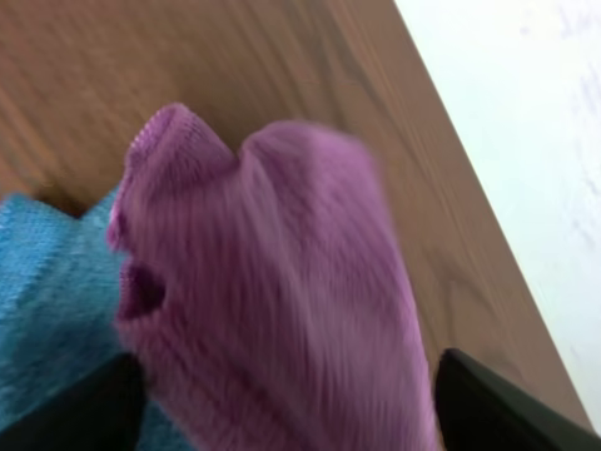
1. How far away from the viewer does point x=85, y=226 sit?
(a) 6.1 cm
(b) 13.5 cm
(b)
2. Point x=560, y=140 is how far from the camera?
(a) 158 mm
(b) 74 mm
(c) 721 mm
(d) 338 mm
(d)
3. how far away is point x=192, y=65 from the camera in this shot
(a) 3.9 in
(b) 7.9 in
(b)
